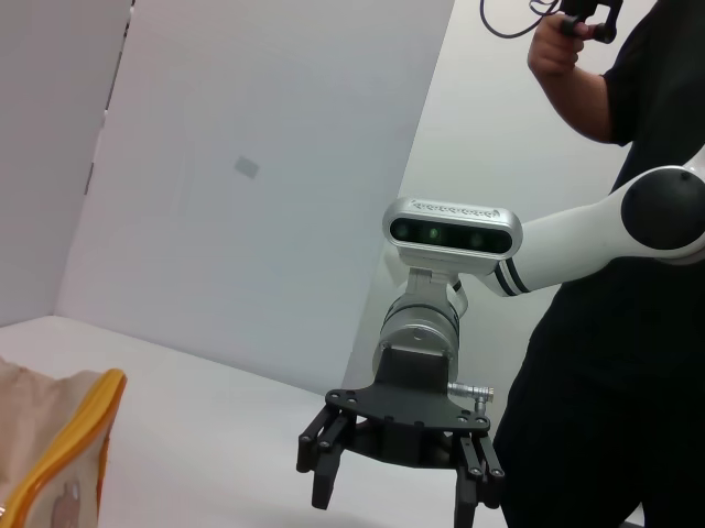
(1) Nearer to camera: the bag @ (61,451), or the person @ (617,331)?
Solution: The bag.
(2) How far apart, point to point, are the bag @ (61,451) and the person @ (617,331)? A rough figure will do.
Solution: About 65 centimeters.
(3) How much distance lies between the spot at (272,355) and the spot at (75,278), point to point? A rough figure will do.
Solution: About 28 centimeters.
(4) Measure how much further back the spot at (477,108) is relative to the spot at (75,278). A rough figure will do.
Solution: About 64 centimeters.
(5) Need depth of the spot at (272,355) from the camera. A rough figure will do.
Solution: About 89 centimeters.
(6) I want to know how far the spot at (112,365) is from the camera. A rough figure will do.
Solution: About 77 centimeters.
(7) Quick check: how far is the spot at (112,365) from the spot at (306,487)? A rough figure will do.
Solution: About 30 centimeters.
